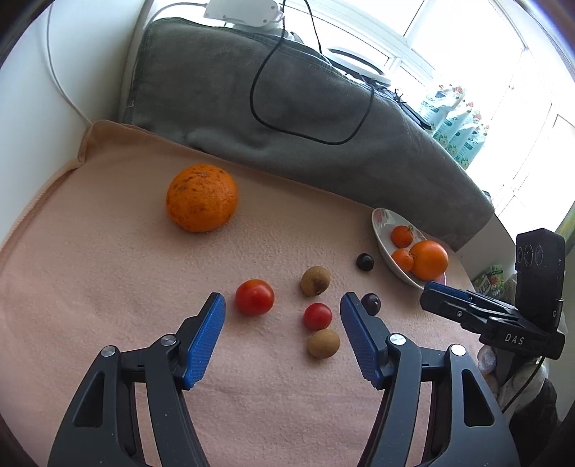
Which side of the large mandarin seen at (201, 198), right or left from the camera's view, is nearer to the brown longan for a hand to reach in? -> right
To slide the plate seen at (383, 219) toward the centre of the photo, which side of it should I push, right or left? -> right
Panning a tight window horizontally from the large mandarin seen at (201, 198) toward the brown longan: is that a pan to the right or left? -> right
